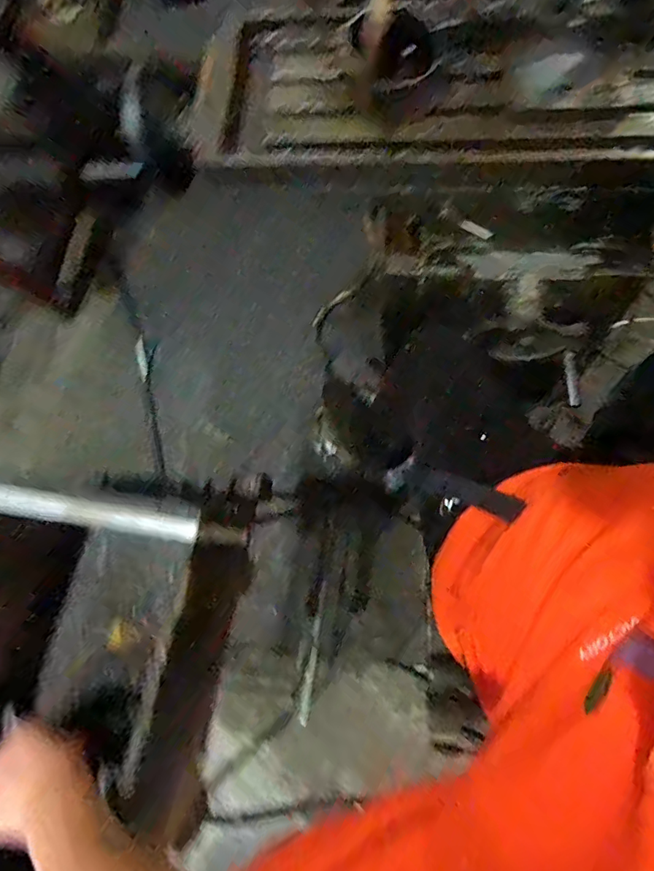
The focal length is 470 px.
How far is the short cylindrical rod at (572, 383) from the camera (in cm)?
66.9
